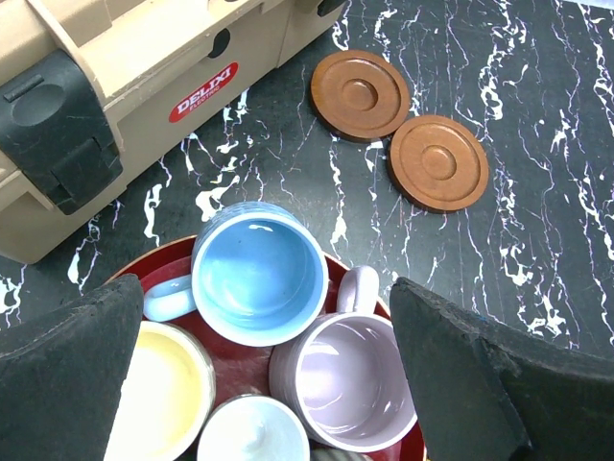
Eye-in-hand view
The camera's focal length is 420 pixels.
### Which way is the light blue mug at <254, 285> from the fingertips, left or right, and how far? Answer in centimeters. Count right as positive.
-1.2

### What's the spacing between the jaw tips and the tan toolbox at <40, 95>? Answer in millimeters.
132

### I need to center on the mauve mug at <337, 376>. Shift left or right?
right

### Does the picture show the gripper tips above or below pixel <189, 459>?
above

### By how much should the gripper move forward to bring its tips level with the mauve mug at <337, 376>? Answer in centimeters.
4.5

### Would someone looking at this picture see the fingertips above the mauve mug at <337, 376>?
yes

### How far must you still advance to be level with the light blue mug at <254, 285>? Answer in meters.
0.104

